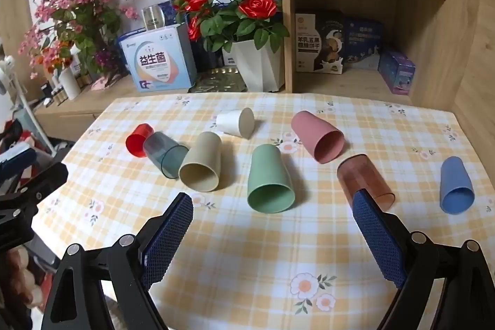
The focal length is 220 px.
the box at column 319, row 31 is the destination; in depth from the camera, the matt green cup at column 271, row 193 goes farther
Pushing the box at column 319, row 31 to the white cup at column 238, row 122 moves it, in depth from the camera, closer
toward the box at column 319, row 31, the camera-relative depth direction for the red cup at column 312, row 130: farther
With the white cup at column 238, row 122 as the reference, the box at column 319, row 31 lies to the right in the picture.
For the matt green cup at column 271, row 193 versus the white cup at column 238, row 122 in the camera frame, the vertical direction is down.
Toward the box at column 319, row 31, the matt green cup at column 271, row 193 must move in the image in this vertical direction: up.
